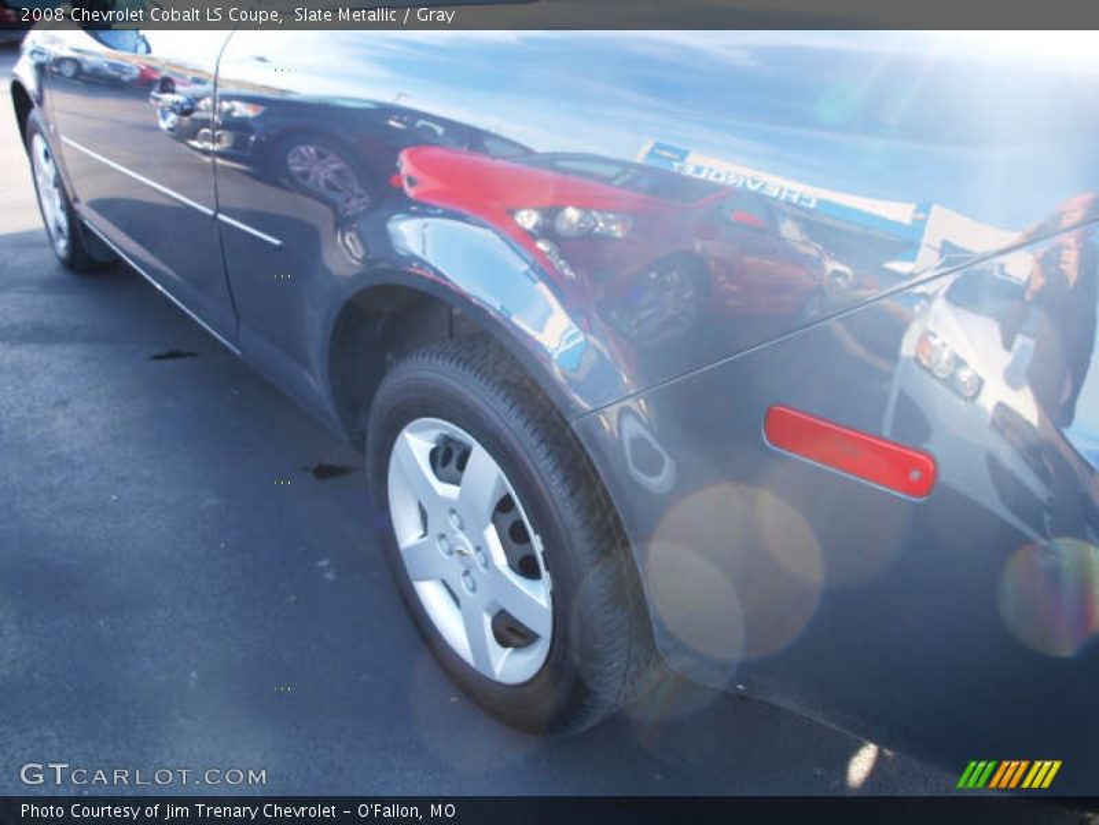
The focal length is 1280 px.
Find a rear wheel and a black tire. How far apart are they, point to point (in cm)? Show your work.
Rear wheel: at (504, 541), depth ≈ 187.6 cm
Black tire: at (555, 514), depth ≈ 171.5 cm
Difference in the image plane ≈ 8.9 cm
Depth difference = 187.6 - 171.5 = 16.1 cm
Total distance = √(difference in the image plane² + depth difference²) = √(8.9² + 16.1²) = 18.4 cm
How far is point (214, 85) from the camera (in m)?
2.195
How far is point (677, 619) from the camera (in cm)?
165.6
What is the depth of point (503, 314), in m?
1.694
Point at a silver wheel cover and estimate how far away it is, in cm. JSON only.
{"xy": [469, 550], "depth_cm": 193.4}
